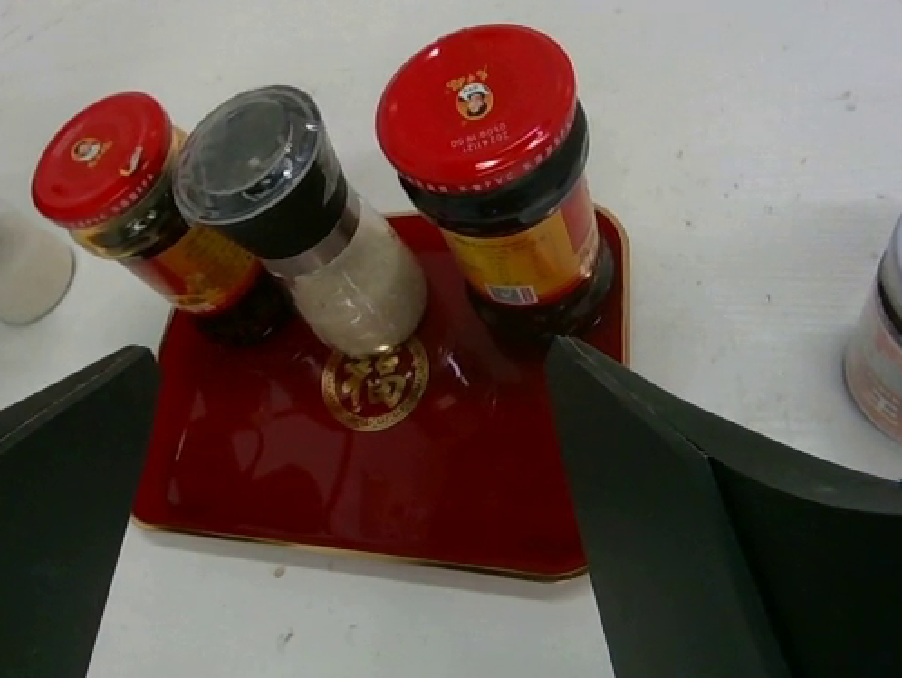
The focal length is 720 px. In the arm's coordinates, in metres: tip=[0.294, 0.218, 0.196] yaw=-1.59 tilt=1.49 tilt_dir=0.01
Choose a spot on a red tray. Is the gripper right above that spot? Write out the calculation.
Red tray: at (413, 454)
Where the gripper would land: (533, 547)
Error right in the picture ≈ -0.048 m
Error up in the picture ≈ 0.044 m
Picture right, in the arm's axes = (cos(yaw), sin(yaw)) = (cos(-1.59), sin(-1.59)) = (-0.019, -1.000)
Picture up, in the arm's axes = (-sin(yaw), cos(yaw)) = (1.000, -0.019)
Move = error right * picture right + error up * picture up = -0.048 * (-0.019, -1.000) + 0.044 * (1.000, -0.019) = (0.045, 0.047) m
Target = tip + move = (0.294, 0.218) + (0.045, 0.047) = (0.339, 0.265) m
Length of the move = sqrt(0.045^2 + 0.047^2) = 0.065 m
Lined up (within 0.02 m)? 0.065 >= 0.02, so no
